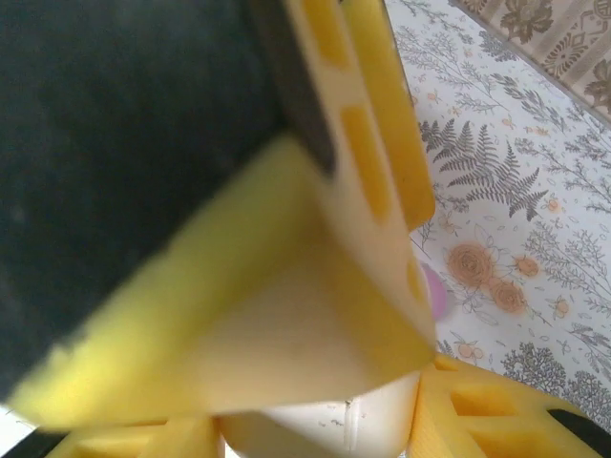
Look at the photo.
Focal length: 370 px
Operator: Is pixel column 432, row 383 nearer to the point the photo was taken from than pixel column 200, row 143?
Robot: No
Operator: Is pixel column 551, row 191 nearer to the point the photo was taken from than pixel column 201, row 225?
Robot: No
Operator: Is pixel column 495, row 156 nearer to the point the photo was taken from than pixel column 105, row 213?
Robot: No
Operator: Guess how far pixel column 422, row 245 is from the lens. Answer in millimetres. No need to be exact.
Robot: 344
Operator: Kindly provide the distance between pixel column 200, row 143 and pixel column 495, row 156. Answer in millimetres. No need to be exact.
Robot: 422
